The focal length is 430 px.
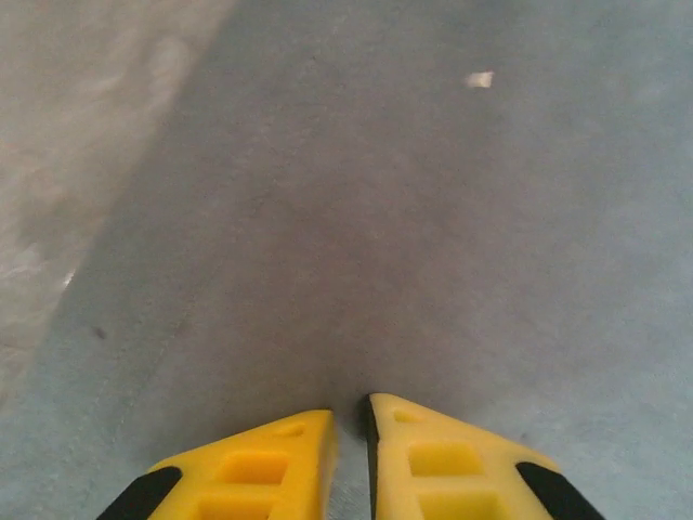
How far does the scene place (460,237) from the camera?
8.4 cm

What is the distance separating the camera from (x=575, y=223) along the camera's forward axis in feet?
0.282

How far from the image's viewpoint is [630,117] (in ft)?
0.266

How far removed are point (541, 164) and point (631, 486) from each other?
0.087 m

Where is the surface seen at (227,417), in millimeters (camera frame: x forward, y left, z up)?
(90, 24, -33)

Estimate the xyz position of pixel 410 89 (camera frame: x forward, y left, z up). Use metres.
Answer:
(0.076, -0.012, 0.031)

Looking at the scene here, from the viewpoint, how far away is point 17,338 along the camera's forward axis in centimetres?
8.1

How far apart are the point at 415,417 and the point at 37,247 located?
7.5cm

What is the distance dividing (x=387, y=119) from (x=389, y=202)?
0.015 m

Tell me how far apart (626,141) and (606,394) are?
0.057 meters

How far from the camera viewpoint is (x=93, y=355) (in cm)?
8.4

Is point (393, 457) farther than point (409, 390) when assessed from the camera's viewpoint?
No

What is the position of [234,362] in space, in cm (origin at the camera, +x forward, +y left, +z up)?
(8.7, 2.2, -2.1)

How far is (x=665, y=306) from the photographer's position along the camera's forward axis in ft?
0.306

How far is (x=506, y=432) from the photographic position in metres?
0.099

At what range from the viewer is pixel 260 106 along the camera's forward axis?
7.4cm

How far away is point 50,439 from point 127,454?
0.051ft

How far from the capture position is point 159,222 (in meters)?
0.078

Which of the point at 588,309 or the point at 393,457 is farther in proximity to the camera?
the point at 588,309

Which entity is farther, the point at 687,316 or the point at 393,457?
the point at 687,316

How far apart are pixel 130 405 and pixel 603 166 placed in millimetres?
107
